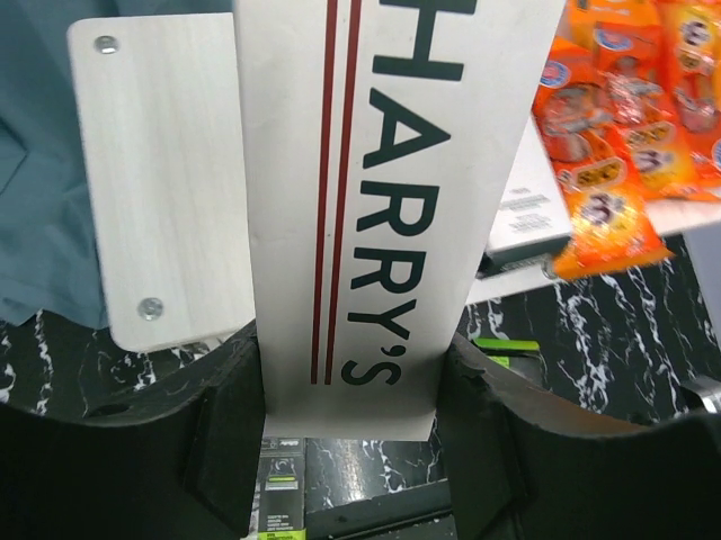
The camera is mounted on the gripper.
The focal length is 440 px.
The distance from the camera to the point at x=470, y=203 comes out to 9.1 cm.
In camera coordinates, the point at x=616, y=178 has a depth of 26.9 cm.
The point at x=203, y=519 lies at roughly 7.8 cm from the camera.
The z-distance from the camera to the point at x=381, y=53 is 7.3 cm.
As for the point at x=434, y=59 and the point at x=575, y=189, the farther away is the point at x=575, y=189.
